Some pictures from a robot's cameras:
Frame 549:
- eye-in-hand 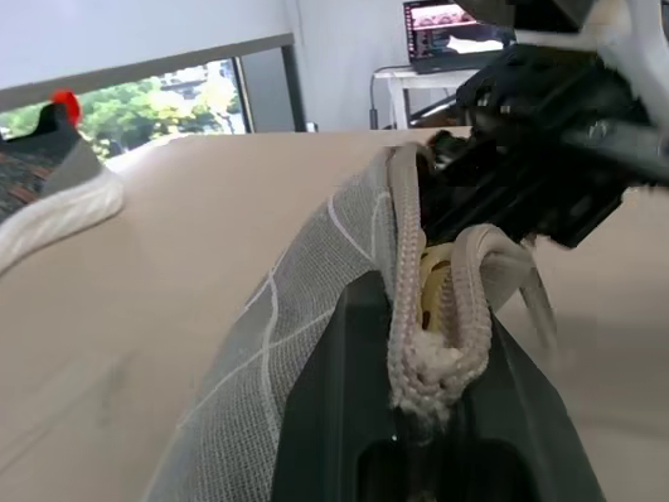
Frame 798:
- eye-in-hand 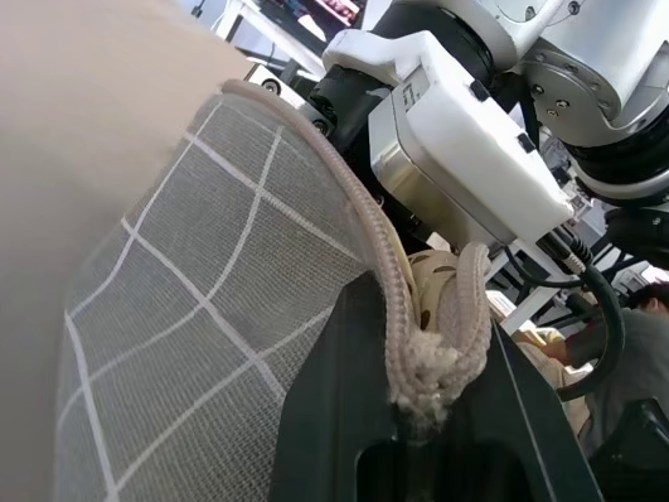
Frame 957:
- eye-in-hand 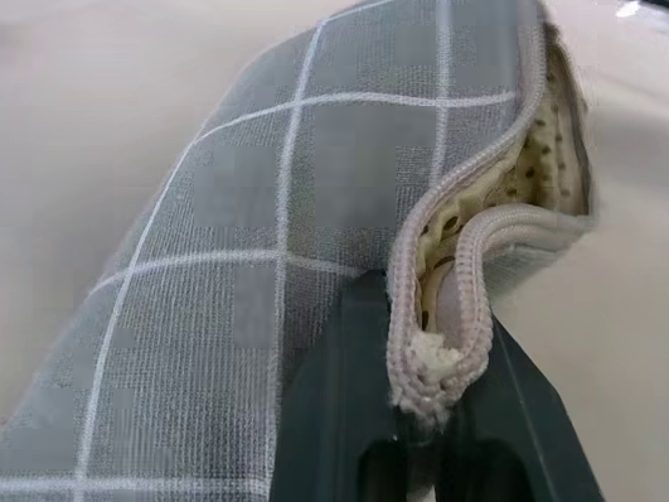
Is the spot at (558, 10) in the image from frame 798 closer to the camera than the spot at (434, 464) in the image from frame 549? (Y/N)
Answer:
N.
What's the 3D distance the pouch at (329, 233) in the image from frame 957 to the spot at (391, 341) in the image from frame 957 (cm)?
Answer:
3.7 centimetres.
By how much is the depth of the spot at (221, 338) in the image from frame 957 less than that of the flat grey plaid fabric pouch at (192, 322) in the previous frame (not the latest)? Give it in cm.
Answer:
3.3 centimetres.
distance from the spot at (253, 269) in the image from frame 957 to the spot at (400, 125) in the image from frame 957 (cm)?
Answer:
4.6 centimetres.
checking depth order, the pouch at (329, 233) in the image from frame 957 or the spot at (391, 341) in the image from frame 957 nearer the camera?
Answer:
The spot at (391, 341) in the image from frame 957.
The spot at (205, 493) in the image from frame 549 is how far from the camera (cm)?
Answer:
7.7 centimetres.
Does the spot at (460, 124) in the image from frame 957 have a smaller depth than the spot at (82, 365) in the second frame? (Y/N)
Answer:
Y.
